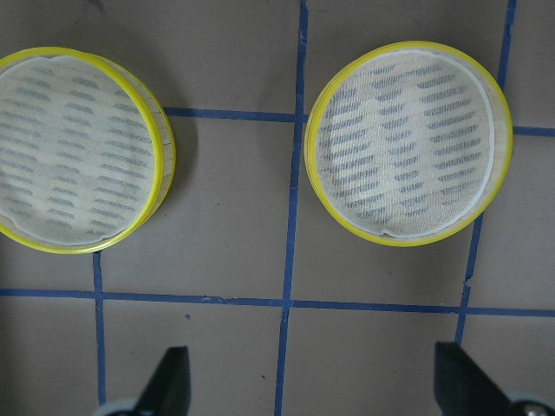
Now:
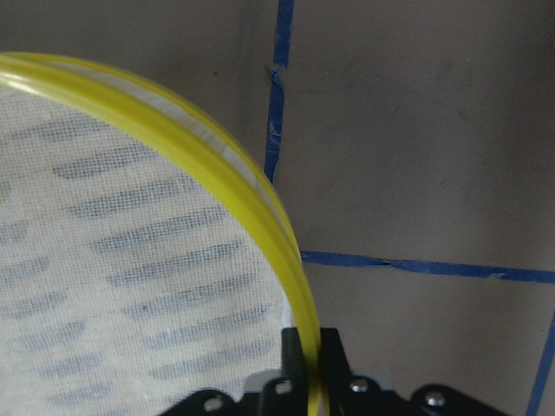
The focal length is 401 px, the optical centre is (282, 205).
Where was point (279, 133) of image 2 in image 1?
[305, 38]
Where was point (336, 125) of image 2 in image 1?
[340, 31]
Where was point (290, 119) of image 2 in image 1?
[312, 28]
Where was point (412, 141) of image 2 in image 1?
[386, 40]
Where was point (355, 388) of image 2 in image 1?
on the gripper
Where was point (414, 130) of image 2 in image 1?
[387, 33]
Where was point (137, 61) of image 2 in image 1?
out of view
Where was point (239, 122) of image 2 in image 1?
[281, 32]
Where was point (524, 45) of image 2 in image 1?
out of view
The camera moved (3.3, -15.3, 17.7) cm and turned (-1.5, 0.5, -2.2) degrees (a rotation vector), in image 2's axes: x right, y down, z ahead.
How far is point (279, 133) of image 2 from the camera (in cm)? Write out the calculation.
In image 1: (305, 38)
Lens distortion: small
With the camera's turn undone = (305, 38) rotated by (1.5, -0.5, 2.2) degrees = (308, 27)
Shift in y = 27 − 133 = -106 px
Pixels from centre = 27 − 205 = -178 px
Depth = (focal length × move down − pixels from centre × move ahead) ÷ shift = (401 × (-15.3) − (-178) × 17.7) ÷ (-106) = (-6135.3 − (-3150.6)) ÷ (-106) = -2984.7 ÷ (-106) = 28.2 cm
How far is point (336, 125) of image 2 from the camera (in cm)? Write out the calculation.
In image 1: (340, 31)
Lens distortion: small
With the camera's turn undone = (340, 31) rotated by (1.5, -0.5, 2.2) degrees = (344, 21)
Shift in y = 21 − 125 = -104 px
Pixels from centre = 21 − 205 = -184 px
Depth = (focal length × move down − pixels from centre × move ahead) ÷ shift = (401 × (-15.3) − (-184) × 17.7) ÷ (-104) = (-6135.3 − (-3256.8)) ÷ (-104) = -2878.5 ÷ (-104) = 27.7 cm
